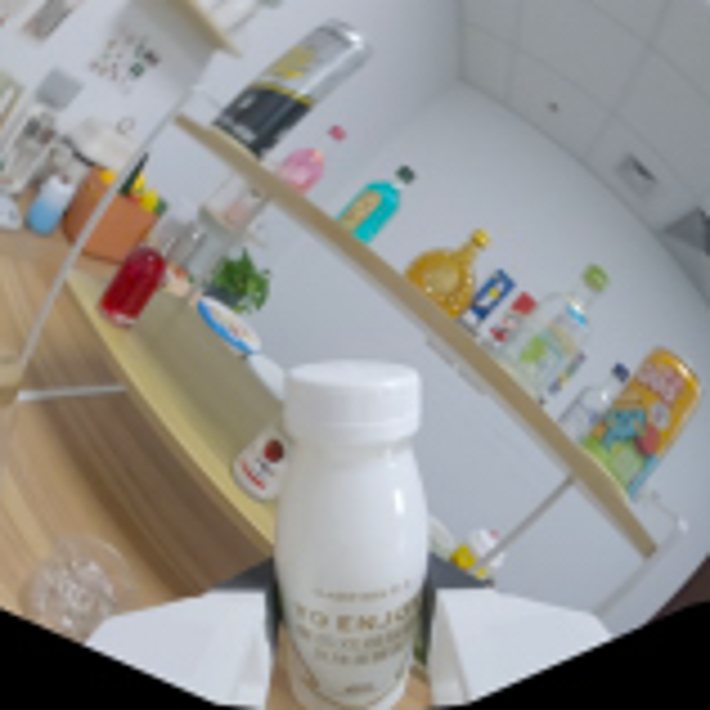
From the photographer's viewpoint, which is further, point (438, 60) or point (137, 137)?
point (438, 60)

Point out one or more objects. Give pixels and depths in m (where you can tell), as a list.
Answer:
- red glass [132, 285]
- wooden counter [96, 433]: 0.371 m
- wall shelf [429, 321]: 0.206 m
- green plant [240, 280]: 1.460 m
- white plastic bottle [348, 532]: 0.084 m

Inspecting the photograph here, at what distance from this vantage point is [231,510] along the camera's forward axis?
228mm

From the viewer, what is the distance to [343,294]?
2.12 meters

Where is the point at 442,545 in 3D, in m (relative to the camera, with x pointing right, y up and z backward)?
(0.158, -0.337, -0.625)

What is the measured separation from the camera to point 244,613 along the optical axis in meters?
0.08

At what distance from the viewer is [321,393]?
8.4 centimetres

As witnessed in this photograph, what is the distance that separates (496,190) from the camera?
196.6 centimetres

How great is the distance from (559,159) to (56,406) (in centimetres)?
250.8

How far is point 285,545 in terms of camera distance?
9.1 cm

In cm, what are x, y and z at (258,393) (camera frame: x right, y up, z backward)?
(-10.2, -4.0, -40.4)

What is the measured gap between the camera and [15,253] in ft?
1.49

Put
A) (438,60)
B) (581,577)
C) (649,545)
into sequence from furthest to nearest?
1. (581,577)
2. (438,60)
3. (649,545)

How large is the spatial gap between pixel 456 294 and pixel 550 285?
187.2 cm

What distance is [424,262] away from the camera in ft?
1.11

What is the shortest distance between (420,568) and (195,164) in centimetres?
143.1

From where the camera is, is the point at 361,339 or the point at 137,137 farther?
the point at 361,339

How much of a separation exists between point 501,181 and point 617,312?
3.212ft
